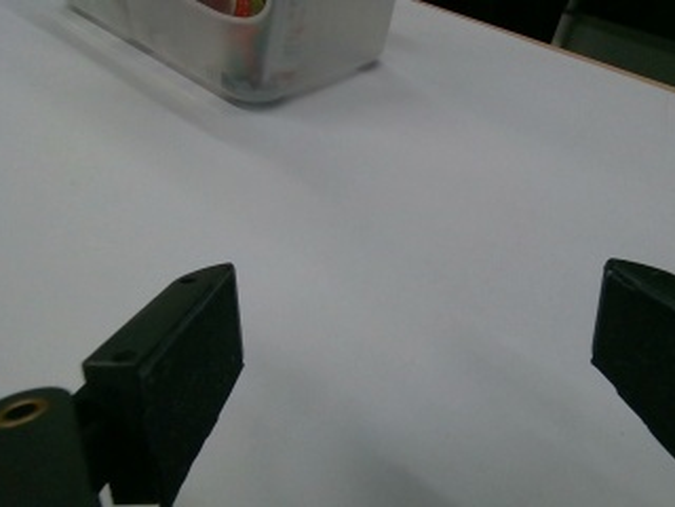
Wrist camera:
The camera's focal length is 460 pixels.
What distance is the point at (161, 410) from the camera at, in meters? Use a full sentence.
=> The camera sees the point at (161, 410) at a depth of 0.068 m.
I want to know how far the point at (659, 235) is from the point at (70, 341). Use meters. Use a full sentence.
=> In the real scene, the point at (659, 235) and the point at (70, 341) are separated by 0.262 m, point to point.
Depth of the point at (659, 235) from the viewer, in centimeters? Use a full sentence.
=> The point at (659, 235) is at a depth of 22.0 cm.
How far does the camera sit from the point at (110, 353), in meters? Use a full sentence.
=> Measured from the camera, the point at (110, 353) is 0.067 m away.
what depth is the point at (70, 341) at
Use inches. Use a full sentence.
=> Along the camera's viewing axis, the point at (70, 341) is 6.3 in out.
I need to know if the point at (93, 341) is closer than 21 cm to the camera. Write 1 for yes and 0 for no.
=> 1
